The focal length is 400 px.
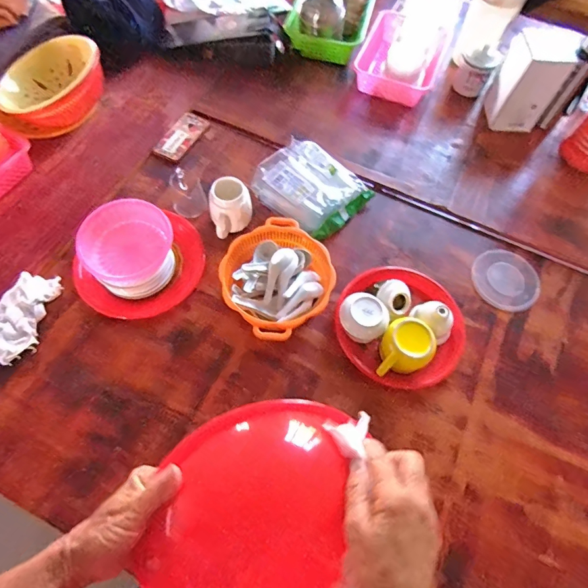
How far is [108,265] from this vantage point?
774 mm

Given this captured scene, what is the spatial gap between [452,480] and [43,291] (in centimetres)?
85.6

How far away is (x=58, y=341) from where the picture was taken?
788mm

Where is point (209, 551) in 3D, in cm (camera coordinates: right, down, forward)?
(-7.6, 23.2, 36.2)

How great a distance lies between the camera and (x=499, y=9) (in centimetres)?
102.7

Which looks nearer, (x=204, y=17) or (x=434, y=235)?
(x=434, y=235)

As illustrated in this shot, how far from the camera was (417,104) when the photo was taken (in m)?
1.079

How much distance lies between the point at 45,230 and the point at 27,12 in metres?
0.595

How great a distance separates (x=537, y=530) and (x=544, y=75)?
96.2 centimetres

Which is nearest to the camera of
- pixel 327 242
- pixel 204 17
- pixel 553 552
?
pixel 553 552

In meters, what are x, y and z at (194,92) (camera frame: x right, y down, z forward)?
(-0.267, -0.540, 1.078)

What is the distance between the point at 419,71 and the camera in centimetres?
105.5

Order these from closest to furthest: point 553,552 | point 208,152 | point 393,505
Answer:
point 393,505
point 553,552
point 208,152

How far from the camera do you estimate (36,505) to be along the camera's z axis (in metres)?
0.682

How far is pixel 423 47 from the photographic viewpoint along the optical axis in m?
1.091

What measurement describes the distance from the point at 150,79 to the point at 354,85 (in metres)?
0.566

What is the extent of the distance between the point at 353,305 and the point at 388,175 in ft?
1.357

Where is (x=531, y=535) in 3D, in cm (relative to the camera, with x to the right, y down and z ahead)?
(39.0, 39.8, 66.2)

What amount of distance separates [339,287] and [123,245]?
1.460 feet

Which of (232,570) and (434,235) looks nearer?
(232,570)

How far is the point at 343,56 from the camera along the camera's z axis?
3.763ft

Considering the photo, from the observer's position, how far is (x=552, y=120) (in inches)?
41.25

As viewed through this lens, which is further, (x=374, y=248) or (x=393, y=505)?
(x=374, y=248)
